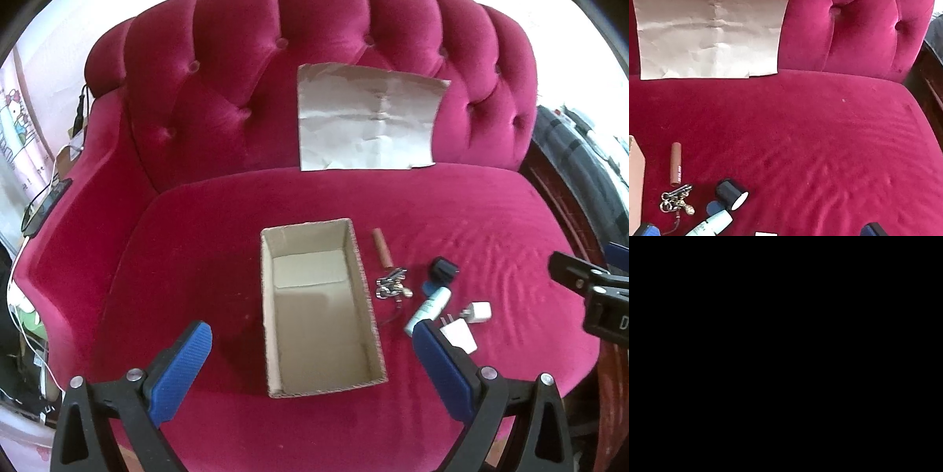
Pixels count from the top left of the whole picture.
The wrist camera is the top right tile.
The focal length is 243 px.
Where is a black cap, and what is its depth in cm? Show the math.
Location: (731, 194)
Endpoints: (721, 205), (737, 184)
Size in the image = √((737 − 721)² + (205 − 184)²) = 26 px
Actual size ≈ 3.7 cm
Depth = focal length × actual size / size in the image = 243 × 3.7 / 26 = 34.6 cm
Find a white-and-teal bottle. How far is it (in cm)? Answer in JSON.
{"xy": [704, 232], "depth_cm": 30.7}
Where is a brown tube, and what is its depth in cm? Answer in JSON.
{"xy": [676, 168], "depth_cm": 35.9}
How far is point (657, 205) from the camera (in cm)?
33.7
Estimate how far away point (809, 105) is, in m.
0.469
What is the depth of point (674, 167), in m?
0.358
